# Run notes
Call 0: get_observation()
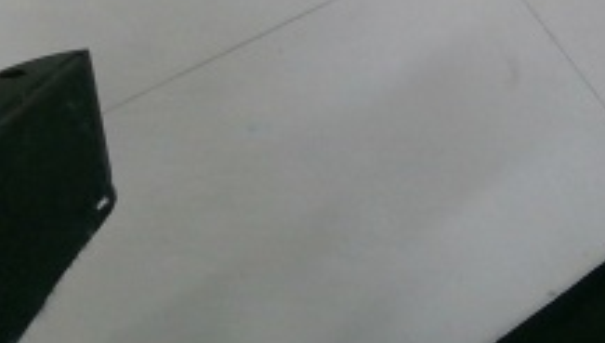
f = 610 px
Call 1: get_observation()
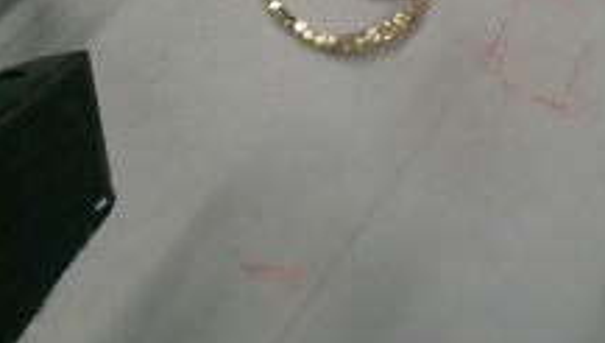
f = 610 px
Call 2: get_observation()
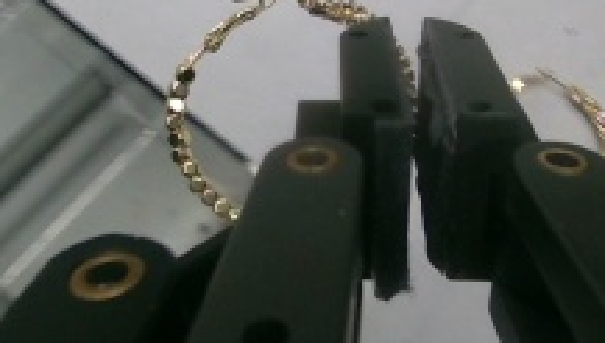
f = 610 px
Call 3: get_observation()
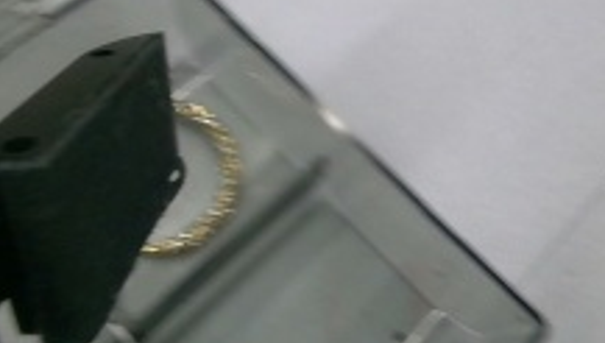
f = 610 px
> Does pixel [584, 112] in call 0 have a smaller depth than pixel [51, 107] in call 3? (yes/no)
no
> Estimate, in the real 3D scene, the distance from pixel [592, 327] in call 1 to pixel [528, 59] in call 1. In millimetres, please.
roughly 68 mm
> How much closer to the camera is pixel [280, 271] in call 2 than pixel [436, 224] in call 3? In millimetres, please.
107 mm
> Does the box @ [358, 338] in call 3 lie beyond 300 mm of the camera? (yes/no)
no
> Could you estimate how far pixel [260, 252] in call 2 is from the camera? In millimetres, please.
roughly 65 mm
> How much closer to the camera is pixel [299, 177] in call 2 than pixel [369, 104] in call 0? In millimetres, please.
97 mm
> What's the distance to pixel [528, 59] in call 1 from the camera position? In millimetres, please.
roughly 153 mm
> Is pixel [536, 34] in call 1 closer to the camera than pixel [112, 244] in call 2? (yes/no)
no
